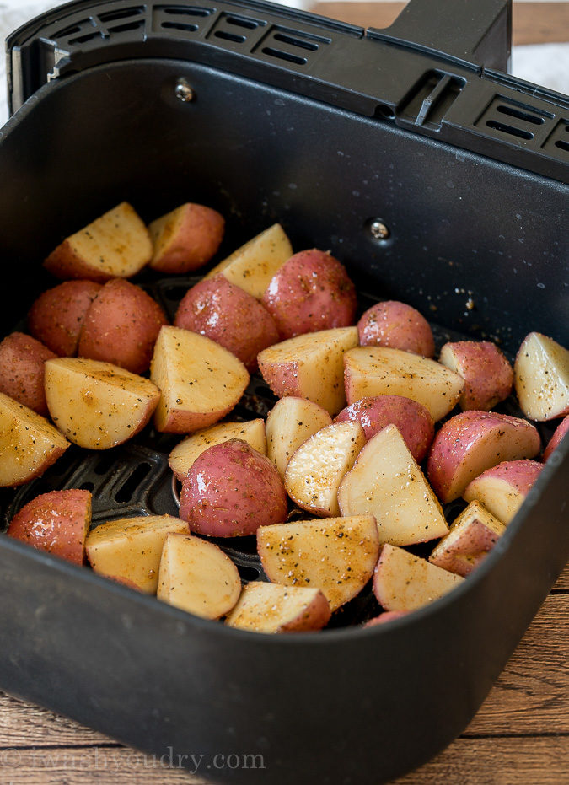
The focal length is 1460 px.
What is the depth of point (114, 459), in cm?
60.5
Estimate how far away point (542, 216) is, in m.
0.598
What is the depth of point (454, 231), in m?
0.627
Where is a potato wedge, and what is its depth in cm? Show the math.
Location: (392, 491)
Edges: (363, 448), (425, 541)
Size in pixels = sqrt((425 - 363)**2 + (541 - 448)**2) = 112 px
True size ~ 4.3 cm
Depth = focal length * true size / size in pixels = 1460 * 4.3 / 112 = 56.1 cm
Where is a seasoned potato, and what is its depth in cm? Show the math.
Location: (104, 248)
Edges: (47, 269), (147, 231)
Size in pixels = sqrt((147 - 47)**2 + (269 - 231)**2) = 107 px
True size ~ 4.8 cm
Depth = focal length * true size / size in pixels = 1460 * 4.8 / 107 = 65.5 cm
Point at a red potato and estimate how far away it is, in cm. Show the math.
Location: (476, 448)
Edges: (426, 473), (529, 423)
Size in pixels = sqrt((529 - 426)**2 + (473 - 423)**2) = 114 px
True size ~ 4.5 cm
Depth = focal length * true size / size in pixels = 1460 * 4.5 / 114 = 57.6 cm
